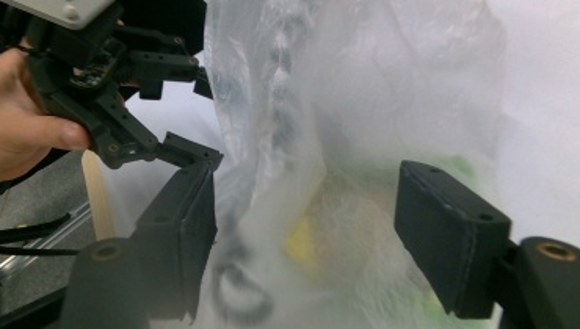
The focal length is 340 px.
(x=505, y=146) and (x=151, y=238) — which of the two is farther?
(x=505, y=146)

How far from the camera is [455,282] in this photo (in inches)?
2.96

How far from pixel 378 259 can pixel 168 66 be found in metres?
0.202

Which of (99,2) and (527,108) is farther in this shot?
(527,108)

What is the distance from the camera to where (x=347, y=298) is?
22.9 centimetres

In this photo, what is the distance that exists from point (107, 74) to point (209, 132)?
0.146m

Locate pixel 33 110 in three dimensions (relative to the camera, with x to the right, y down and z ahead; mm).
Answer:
(-163, -35, 209)

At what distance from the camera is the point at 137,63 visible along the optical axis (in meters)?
0.236

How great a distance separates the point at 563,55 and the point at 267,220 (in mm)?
271

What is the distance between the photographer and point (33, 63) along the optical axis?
197 mm

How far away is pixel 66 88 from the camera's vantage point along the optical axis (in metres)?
0.203

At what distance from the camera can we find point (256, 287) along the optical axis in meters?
0.253

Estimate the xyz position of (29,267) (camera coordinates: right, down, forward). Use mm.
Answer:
(-958, 377, 1201)

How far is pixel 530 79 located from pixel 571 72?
0.027 meters

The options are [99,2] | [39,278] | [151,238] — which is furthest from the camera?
[39,278]

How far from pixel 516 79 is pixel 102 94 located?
1.023 ft

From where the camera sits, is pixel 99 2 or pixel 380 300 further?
pixel 380 300

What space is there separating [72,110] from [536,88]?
33.2 cm

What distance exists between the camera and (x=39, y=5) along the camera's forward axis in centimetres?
16.9

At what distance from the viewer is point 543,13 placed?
1.004 ft

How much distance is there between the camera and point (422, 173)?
9.3 cm

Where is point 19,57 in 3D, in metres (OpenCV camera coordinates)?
(-0.171, -0.068, 0.207)

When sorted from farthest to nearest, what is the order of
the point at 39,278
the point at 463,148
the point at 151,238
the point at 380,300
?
the point at 39,278, the point at 463,148, the point at 380,300, the point at 151,238
